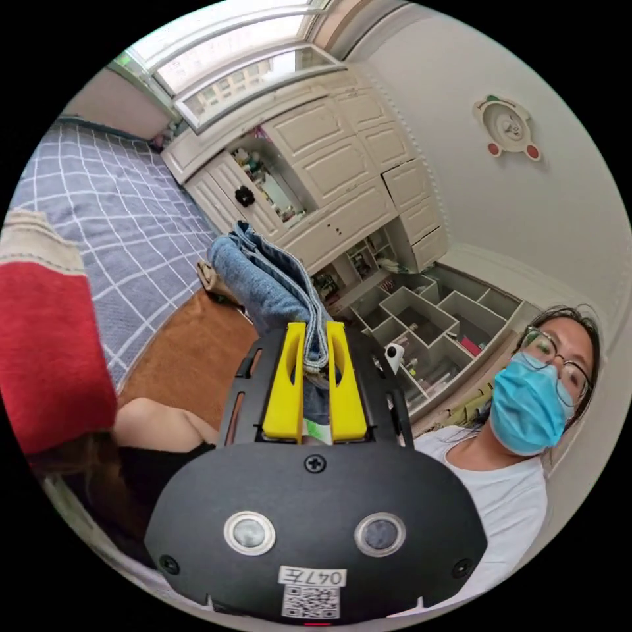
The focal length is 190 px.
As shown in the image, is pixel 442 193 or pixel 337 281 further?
pixel 337 281

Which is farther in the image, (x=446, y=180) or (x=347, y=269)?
(x=347, y=269)

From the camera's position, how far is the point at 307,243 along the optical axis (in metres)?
2.893

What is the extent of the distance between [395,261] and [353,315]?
65.78 inches

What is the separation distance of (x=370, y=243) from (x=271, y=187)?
7.839 ft

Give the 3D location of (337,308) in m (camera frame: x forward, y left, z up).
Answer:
(4.267, -0.459, 0.318)

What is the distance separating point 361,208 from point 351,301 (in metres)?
2.076

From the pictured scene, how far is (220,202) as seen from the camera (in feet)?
7.322

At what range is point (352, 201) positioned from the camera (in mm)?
2685

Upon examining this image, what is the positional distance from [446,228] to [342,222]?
199.2 cm

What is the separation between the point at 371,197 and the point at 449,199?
4.628 feet

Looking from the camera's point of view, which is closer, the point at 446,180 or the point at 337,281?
the point at 446,180

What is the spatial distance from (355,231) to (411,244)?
1.247 m

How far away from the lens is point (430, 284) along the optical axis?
3.450m

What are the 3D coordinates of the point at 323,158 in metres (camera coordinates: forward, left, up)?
(2.200, -0.092, 2.533)

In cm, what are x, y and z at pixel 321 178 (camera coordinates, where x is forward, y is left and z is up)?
(238.4, -6.2, 223.5)

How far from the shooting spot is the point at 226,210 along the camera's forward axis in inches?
91.41

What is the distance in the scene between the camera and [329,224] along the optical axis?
2.811m

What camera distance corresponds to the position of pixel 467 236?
95.14 inches

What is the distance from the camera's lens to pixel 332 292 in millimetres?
4363

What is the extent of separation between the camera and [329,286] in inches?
167.08
